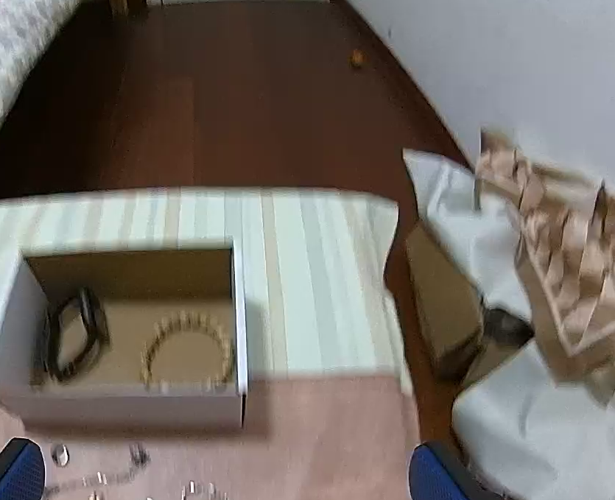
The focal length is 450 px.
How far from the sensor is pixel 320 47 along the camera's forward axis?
1770mm

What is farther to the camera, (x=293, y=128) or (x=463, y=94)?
(x=293, y=128)

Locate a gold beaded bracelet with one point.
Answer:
(189, 356)

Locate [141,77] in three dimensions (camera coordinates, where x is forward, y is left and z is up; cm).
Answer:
(149.1, 57.1, 64.4)

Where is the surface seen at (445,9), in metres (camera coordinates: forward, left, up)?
(1.187, -0.439, 0.726)

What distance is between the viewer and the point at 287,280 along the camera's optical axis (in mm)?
412

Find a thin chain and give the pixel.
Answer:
[97, 478]

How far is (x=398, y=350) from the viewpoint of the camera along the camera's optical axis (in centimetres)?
39.8

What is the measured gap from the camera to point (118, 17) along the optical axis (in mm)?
1910

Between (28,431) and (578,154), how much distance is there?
3.177ft

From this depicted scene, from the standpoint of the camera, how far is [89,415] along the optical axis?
0.922ft

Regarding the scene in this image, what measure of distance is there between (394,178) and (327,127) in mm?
280

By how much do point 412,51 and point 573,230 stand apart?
1.033 m

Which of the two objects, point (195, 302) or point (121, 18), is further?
point (121, 18)

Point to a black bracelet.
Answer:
(75, 342)

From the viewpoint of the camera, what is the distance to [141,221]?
0.438m

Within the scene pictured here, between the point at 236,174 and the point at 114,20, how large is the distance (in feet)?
4.517

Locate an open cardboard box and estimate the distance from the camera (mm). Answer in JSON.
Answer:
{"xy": [119, 397], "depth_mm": 256}

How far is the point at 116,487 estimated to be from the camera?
0.272 meters

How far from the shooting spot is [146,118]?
1.318 meters

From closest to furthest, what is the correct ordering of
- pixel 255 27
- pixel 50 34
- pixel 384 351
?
pixel 384 351, pixel 50 34, pixel 255 27
